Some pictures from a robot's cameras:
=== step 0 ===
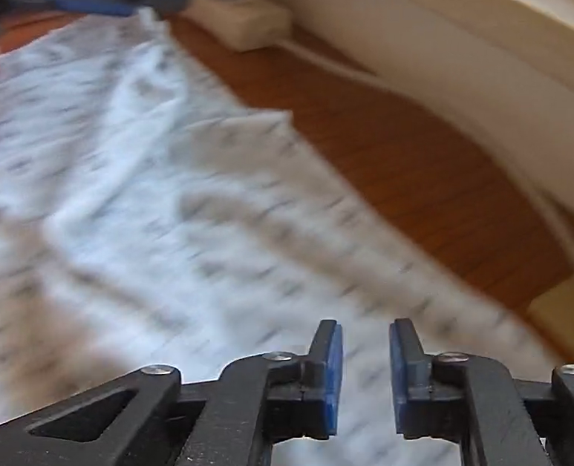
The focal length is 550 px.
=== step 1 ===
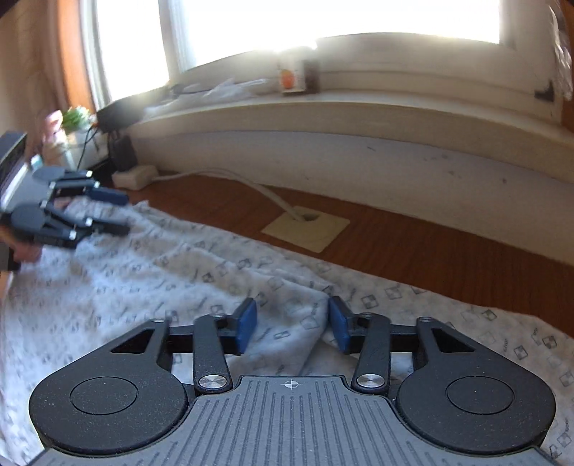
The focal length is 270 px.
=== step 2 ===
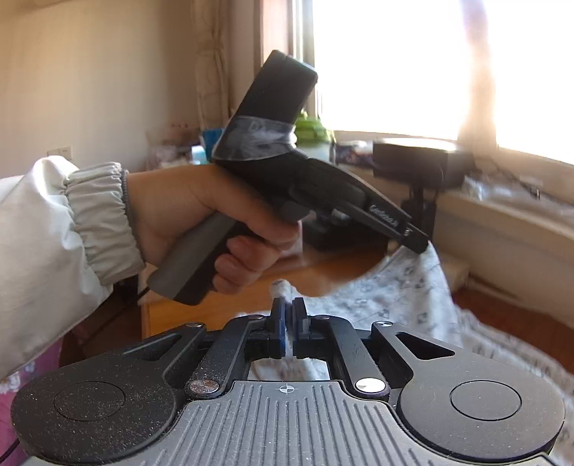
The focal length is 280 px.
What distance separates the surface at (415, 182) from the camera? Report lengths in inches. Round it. 15
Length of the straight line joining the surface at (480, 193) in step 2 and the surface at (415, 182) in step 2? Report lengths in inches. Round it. 4
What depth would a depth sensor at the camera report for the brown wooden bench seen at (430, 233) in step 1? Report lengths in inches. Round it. 9
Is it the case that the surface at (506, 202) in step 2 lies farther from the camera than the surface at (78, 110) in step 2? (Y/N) N.
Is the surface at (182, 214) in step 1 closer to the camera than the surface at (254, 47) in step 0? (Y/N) Y.
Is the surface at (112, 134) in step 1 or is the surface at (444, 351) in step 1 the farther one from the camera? surface at (112, 134) in step 1
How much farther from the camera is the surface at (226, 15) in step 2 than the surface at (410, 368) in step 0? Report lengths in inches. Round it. 39
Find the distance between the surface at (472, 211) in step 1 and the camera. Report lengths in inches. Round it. 8
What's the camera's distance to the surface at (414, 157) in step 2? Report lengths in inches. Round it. 14
